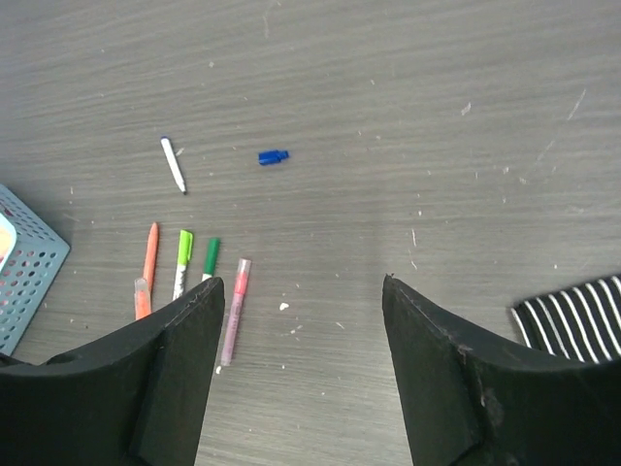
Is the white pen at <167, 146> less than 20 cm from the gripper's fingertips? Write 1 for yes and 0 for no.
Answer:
0
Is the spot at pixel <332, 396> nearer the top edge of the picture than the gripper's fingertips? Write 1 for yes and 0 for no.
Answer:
0.
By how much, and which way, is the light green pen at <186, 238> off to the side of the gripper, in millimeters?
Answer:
139 mm to the left, roughly.
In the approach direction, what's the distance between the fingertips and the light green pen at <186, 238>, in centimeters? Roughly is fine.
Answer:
It's 21 cm.
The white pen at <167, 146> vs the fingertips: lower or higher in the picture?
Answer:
In the picture, the white pen at <167, 146> appears higher than the fingertips.
